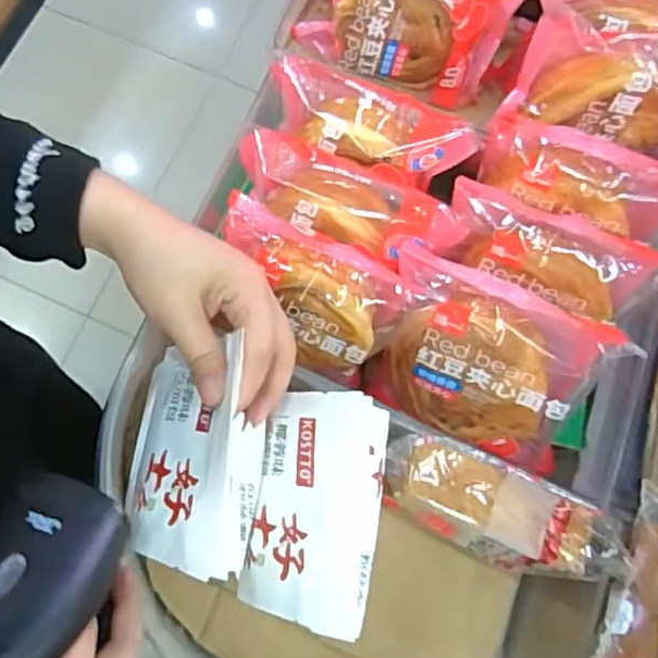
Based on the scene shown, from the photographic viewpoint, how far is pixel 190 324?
0.32 metres

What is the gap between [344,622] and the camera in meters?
0.34

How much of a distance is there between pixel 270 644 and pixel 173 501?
0.15m

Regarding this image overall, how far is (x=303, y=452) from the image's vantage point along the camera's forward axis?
357 millimetres

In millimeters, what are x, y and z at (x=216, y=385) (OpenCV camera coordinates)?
(-60, 27, 319)

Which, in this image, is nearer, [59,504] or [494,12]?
[59,504]

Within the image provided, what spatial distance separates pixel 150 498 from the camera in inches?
13.06

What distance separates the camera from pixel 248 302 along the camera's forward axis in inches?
12.30

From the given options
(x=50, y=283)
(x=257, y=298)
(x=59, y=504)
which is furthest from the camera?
(x=50, y=283)

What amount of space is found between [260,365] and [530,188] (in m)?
0.21

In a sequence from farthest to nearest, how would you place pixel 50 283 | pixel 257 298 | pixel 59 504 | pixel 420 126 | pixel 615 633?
1. pixel 50 283
2. pixel 420 126
3. pixel 615 633
4. pixel 257 298
5. pixel 59 504

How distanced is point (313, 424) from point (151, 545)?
0.10 metres

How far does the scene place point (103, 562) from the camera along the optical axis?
0.888ft

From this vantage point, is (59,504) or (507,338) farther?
(507,338)

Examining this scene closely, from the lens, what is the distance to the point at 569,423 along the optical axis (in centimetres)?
46.1

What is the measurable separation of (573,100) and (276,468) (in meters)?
0.30

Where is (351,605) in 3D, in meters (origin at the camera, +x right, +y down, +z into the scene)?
(0.006, 0.138, 0.345)

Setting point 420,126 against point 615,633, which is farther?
point 420,126

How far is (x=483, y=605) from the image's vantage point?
0.47 meters

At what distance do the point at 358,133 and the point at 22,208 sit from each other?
221 mm

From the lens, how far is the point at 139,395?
0.44m

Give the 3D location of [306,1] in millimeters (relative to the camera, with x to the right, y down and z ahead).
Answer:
(-24, -266, 503)

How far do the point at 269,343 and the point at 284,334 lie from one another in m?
0.02
